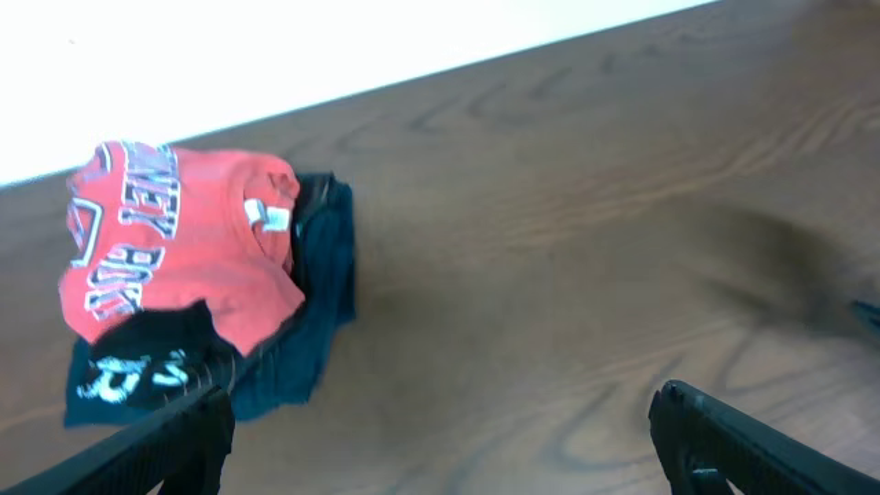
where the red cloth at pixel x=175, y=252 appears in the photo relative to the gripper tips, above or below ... above
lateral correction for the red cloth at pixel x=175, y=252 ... left
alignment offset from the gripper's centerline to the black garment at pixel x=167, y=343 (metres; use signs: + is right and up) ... [-0.256, -0.187]
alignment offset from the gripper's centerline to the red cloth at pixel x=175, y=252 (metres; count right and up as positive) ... [-0.240, -0.106]
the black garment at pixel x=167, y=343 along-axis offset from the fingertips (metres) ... 0.258
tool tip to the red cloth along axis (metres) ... 0.283
